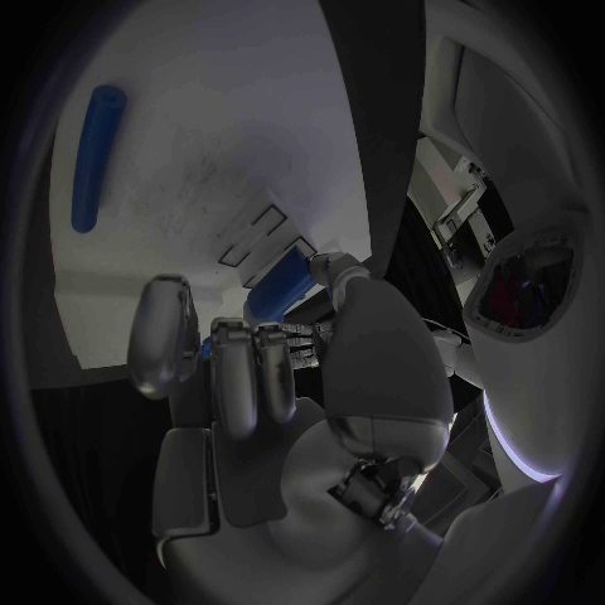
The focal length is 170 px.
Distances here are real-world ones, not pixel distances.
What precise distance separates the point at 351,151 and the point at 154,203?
0.133 meters

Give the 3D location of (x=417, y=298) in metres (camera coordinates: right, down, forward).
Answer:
(0.911, -0.025, 1.103)

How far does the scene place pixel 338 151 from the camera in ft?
0.331

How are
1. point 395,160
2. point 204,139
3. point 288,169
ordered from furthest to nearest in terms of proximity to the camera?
point 395,160
point 288,169
point 204,139

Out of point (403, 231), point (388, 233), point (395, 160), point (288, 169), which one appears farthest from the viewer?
point (403, 231)

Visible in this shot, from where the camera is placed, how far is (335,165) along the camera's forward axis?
0.363 feet

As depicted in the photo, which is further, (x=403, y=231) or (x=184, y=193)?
(x=403, y=231)

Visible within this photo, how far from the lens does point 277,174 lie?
98mm

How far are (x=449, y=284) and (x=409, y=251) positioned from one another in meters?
0.385

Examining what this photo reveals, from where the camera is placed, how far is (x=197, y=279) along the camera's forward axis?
14.2cm

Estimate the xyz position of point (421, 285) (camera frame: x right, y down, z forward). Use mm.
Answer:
(942, -102, 1091)

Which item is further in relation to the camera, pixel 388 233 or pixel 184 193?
pixel 388 233

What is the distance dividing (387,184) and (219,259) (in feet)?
0.580

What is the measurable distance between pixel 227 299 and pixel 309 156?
0.524 ft

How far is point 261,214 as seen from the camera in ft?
0.339

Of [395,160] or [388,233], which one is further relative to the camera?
[388,233]

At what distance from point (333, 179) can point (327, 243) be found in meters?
0.084

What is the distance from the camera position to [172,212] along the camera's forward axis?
3.13 inches

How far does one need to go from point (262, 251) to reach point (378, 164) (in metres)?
0.122

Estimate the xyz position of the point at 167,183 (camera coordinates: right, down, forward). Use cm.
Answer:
(-6.8, -5.0, 6.5)

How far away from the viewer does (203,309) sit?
17.0 cm

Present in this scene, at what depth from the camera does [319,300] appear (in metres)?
0.458

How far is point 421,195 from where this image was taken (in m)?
1.011
